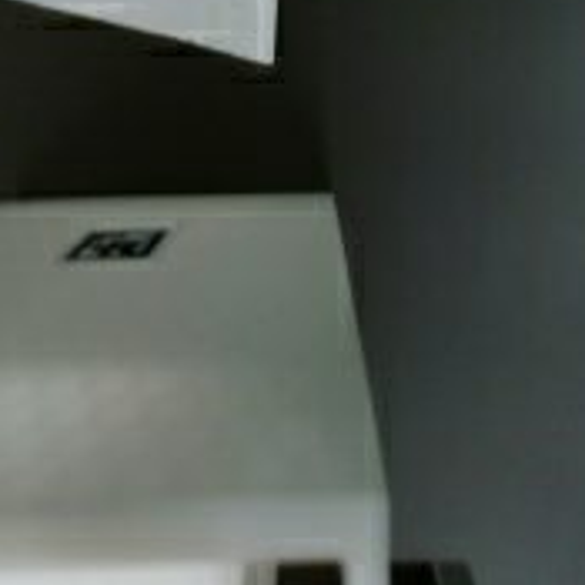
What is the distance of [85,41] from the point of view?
7.10 inches

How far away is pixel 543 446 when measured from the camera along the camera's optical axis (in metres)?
0.190

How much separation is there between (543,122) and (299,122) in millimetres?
80

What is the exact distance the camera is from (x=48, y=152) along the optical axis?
186mm

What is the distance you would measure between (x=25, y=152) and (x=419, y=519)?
6.25 inches

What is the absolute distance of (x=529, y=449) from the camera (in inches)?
7.49

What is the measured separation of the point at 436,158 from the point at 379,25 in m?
0.031

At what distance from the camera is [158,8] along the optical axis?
17.7 centimetres

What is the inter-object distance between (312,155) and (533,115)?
0.073 meters

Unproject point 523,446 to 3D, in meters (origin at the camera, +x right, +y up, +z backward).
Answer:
(0.085, -0.032, -0.190)

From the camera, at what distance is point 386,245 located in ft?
0.596

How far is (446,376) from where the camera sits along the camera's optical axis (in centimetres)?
18.8

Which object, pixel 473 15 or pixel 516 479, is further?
pixel 516 479

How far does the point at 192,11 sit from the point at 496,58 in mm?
99

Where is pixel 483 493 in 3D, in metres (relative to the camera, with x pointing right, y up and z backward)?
(0.071, -0.042, -0.194)

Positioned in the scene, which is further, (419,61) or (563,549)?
(563,549)

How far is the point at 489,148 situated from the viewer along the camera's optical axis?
174 mm

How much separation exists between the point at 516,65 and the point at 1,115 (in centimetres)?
17.2

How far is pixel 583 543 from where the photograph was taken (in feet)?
0.637

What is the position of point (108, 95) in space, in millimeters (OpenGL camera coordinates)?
(-62, 37, -182)
